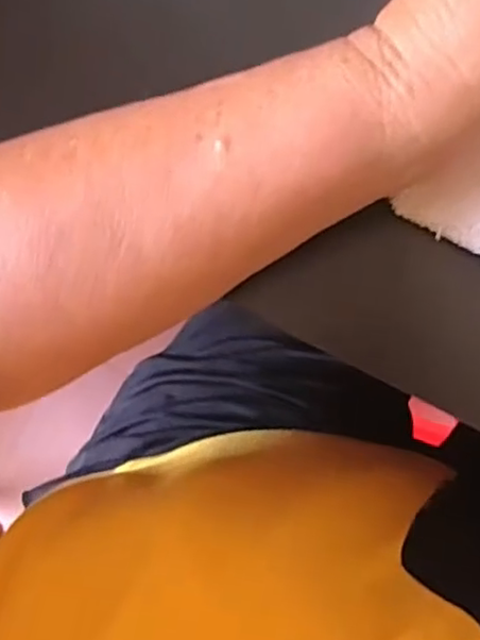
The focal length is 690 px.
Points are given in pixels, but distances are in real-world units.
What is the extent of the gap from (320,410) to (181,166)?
24.2 centimetres

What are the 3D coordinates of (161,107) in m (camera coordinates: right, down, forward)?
(-0.023, -0.066, 0.214)

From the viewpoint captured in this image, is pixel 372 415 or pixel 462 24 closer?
pixel 462 24

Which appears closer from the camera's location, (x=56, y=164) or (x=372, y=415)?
(x=56, y=164)

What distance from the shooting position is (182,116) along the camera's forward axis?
0.684ft

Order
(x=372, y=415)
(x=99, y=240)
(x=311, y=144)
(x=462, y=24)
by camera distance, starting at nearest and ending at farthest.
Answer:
(x=462, y=24), (x=311, y=144), (x=99, y=240), (x=372, y=415)

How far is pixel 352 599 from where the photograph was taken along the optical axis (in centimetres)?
23.3

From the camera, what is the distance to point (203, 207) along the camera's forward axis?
0.21m

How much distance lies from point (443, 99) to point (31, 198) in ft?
0.41

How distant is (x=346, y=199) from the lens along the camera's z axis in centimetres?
21.5

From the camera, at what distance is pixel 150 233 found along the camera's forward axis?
8.39 inches

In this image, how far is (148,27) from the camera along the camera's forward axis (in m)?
0.32

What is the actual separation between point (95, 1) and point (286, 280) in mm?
157

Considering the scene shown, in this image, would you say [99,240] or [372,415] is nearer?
[99,240]

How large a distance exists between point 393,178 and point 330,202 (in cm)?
2.1

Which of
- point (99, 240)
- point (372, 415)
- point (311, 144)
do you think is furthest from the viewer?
point (372, 415)

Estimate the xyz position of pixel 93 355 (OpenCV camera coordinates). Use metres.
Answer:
(-0.050, 0.012, 0.248)

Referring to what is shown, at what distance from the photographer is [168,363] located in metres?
0.47

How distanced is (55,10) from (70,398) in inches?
20.86

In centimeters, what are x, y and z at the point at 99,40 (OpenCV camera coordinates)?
(-6.5, -13.3, 32.7)

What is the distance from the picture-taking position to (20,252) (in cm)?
21.9

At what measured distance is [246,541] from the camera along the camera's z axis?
24.5 centimetres

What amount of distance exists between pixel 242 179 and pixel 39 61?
0.591 ft
